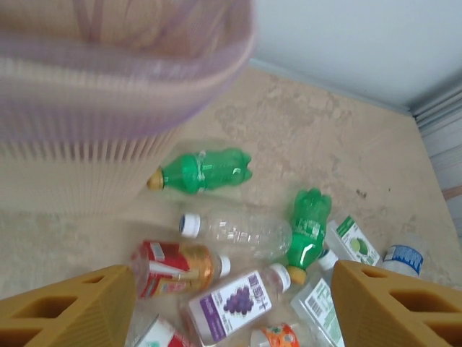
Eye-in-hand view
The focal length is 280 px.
To narrow the gap between the yellow cap seen at (x=297, y=275) and the green bottle seen at (x=206, y=170) by nudging only the green bottle seen at (x=206, y=170), which side of the green bottle seen at (x=206, y=170) do you touch, left or right, in the camera's view?
Answer:
left
Which way should I push the yellow cap seen at (x=297, y=275) to get it closer to the green bottle seen at (x=206, y=170): left or right, from the camera's view?
Answer:
left
With y measured downward from the top of the image, whose center has the lower y number, the yellow cap seen at (x=297, y=275) or the green bottle seen at (x=206, y=170)?
Answer:
the green bottle
